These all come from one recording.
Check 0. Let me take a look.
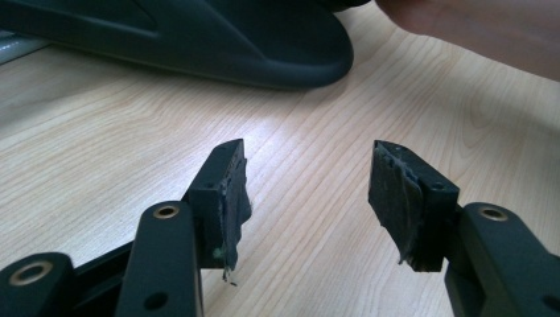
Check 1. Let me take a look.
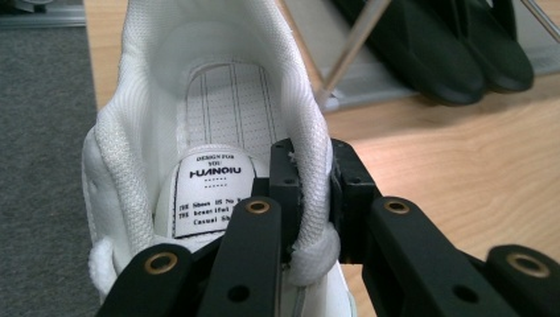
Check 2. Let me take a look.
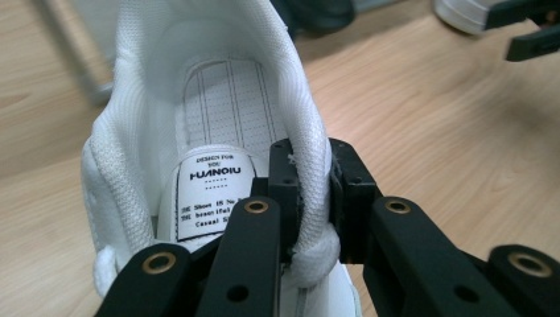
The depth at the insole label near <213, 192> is 0.107 m.
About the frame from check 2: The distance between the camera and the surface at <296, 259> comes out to 0.082 m.
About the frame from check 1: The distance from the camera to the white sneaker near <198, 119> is 0.165 m.
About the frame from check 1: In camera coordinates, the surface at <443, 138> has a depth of 0.287 m.
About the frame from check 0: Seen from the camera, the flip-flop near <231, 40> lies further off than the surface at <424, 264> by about 0.087 m.
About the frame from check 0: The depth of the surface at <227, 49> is 0.167 m.
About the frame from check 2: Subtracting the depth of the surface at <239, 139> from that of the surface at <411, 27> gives 0.218 m.
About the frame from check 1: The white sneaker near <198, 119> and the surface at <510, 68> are 0.337 m apart.
